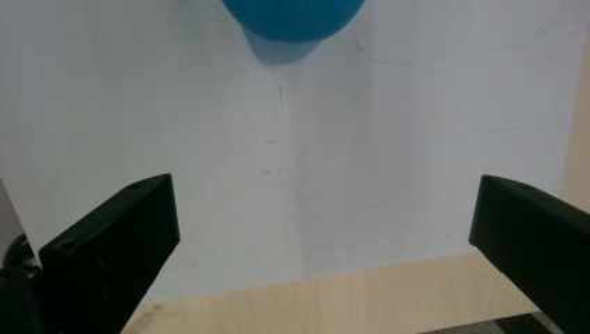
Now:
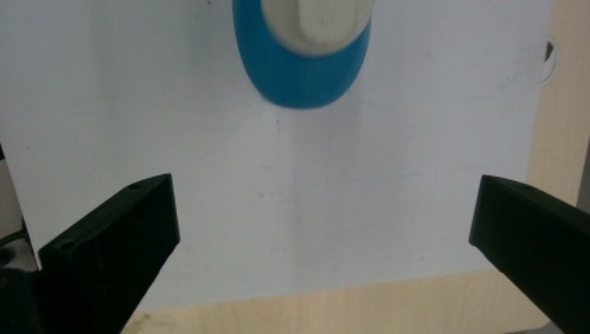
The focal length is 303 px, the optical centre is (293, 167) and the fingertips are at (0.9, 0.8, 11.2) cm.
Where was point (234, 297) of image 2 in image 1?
[246, 284]
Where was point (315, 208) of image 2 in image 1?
[327, 184]
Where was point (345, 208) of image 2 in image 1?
[361, 183]
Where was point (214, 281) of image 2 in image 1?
[224, 269]
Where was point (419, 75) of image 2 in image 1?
[440, 23]
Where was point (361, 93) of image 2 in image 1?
[373, 49]
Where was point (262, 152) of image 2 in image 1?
[264, 125]
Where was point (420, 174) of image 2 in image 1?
[445, 141]
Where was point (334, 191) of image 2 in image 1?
[347, 164]
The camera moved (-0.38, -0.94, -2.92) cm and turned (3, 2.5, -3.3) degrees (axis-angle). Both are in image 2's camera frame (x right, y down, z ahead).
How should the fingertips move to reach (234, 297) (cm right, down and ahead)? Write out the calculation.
Same point in image 1: (246, 284)
Lens distortion: small
With the camera's turn undone = (246, 284) rotated by (-3, -2.5, 3.3) degrees = (224, 300)
Shift in x = 224 - 234 = -10 px
Pixels from centre = 224 - 293 = -69 px
Depth = (focal length * move right - pixels from centre * move ahead) / shift = (303 * (-0.38) - (-69) * (-2.92)) / (-10) = (-115.14 - 201.48) / (-10) = -316.62 / (-10) = 31.7 cm
Right of the camera = (x - centre x) * depth / focal length = (234 - 293) * 31.7 / 303 = -6.2 cm
Down from the camera = (y - centre y) * depth / focal length = (297 - 167) * 31.7 / 303 = 13.6 cm
Offset = (right, down, depth) - fingertips = (-6.2, 13.6, 31.7) - (0.9, 0.8, 11.2) = (-7.1, 12.8, 20.5) cm
Would the fingertips close on that exact spot? no
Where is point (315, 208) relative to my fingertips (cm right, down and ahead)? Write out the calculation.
Same point in image 1: (327, 184)
Lens distortion: small
With the camera's turn undone = (327, 184) rotated by (-3, -2.5, 3.3) degrees = (312, 201)
Shift in y = 201 - 208 = -7 px, too small to triangulate
Depth ~ 30.1 cm
Right of the camera = (x - centre x) * depth / focal length = (315 - 293) * 30.1 / 303 = 2.2 cm
Down from the camera = (y - centre y) * depth / focal length = (208 - 167) * 30.1 / 303 = 4.1 cm
Offset = (right, down, depth) - fingertips = (2.2, 4.1, 30.1) - (0.9, 0.8, 11.2) = (1.3, 3.3, 18.9) cm
Would the fingertips close on that exact spot? no
